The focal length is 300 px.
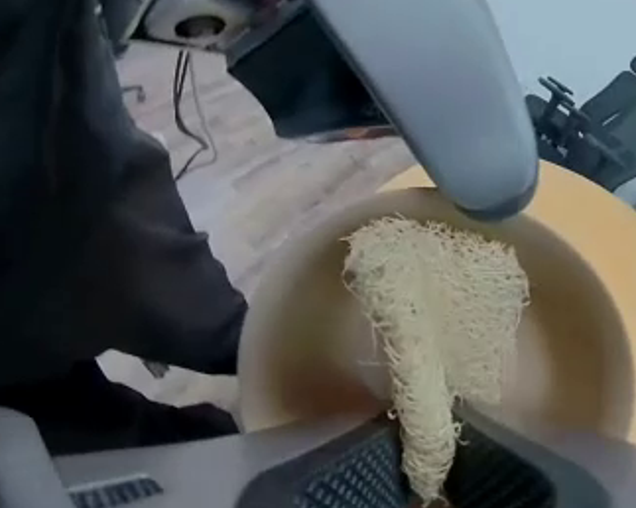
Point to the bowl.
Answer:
[581, 319]

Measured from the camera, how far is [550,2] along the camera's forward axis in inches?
65.15

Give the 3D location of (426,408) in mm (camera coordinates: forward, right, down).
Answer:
(84, 31, 50)

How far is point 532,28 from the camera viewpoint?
190.8 centimetres

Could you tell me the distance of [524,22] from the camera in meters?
1.935

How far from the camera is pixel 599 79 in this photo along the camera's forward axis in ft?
5.474

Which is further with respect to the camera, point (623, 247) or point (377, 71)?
point (623, 247)

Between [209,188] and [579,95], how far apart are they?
321.6 cm

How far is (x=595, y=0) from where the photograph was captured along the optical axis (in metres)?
1.339

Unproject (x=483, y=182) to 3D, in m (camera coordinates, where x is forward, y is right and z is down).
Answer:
(0.057, 0.035, -0.016)

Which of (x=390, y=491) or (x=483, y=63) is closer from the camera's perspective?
(x=483, y=63)

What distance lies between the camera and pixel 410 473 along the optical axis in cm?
8.4

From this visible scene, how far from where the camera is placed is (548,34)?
182.9cm

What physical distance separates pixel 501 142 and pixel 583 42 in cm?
335.4

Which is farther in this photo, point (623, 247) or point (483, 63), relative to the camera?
point (623, 247)

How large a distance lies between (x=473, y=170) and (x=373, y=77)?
29 millimetres

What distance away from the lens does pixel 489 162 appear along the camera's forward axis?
2.11 inches

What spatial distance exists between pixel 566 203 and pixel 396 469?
590 millimetres
